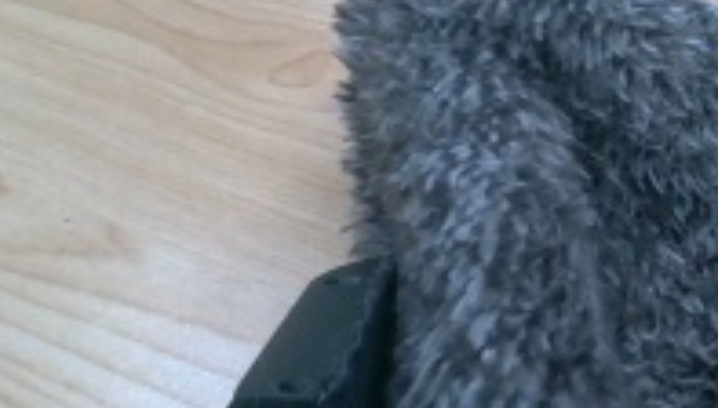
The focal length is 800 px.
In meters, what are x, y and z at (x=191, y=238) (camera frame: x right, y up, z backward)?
(-0.032, -0.007, -0.168)

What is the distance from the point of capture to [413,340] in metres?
0.085

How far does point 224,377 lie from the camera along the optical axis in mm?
145

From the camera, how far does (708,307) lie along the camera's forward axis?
93 mm

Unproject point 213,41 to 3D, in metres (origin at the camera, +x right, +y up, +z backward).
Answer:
(-0.034, 0.039, -0.210)

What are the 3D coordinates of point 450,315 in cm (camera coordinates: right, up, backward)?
(1.0, -1.2, -8.2)

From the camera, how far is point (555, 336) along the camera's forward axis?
0.078 metres

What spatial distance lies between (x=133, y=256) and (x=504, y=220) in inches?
4.00

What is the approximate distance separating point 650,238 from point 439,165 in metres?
0.029

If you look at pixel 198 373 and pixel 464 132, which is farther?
pixel 198 373

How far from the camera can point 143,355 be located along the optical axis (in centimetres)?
15.2

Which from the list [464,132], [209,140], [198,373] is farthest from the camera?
[209,140]

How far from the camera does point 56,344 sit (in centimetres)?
15.7

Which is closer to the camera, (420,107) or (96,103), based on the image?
(420,107)

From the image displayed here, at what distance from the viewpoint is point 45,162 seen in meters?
0.191

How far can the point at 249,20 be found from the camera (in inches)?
8.39

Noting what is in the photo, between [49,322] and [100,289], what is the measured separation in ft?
0.034

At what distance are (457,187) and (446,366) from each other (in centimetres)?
2.2

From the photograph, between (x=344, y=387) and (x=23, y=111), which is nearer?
(x=344, y=387)

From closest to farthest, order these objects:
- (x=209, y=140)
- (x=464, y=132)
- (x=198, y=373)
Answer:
(x=464, y=132)
(x=198, y=373)
(x=209, y=140)

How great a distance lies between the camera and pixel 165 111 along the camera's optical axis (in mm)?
196

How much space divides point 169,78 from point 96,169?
0.099 feet
